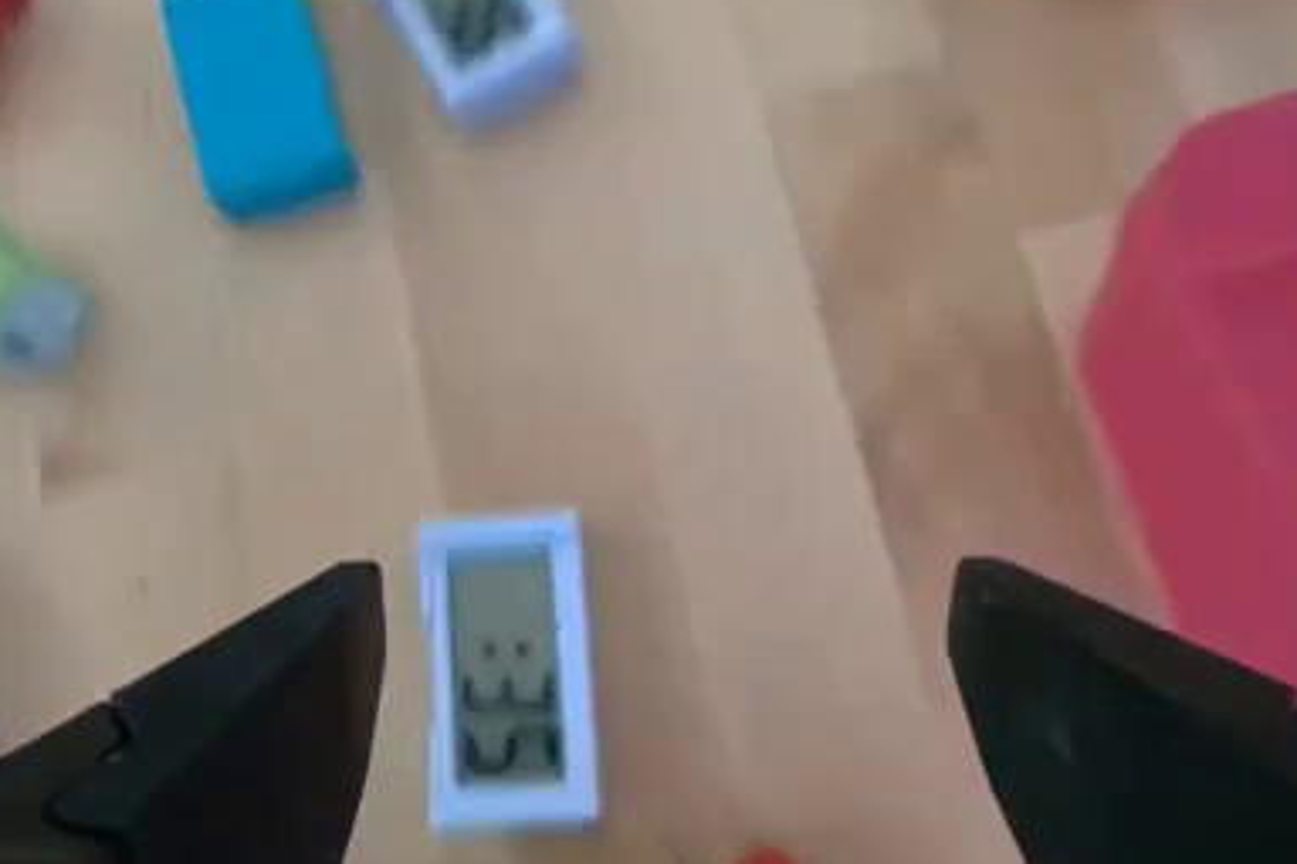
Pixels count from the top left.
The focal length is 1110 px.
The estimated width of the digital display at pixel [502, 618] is 0.021 metres.
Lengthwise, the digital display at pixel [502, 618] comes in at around 0.046 metres.
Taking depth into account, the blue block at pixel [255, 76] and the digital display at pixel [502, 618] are 0.141 metres apart.
